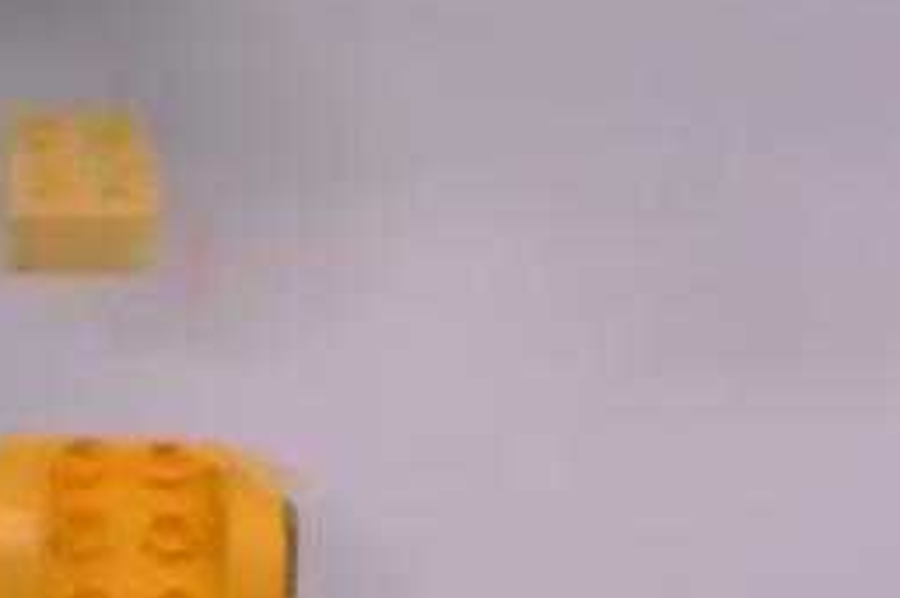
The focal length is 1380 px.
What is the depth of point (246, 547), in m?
0.243
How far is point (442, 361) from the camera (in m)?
0.334
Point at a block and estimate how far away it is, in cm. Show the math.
Location: (78, 194)
Edge pixels: (78, 106), (78, 271)
Apparent size = 271 - 106 = 165 px
Actual size ~ 4.0 cm
Depth = focal length * actual size / apparent size = 1380 * 4.0 / 165 = 33.5 cm
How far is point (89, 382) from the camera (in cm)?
29.6
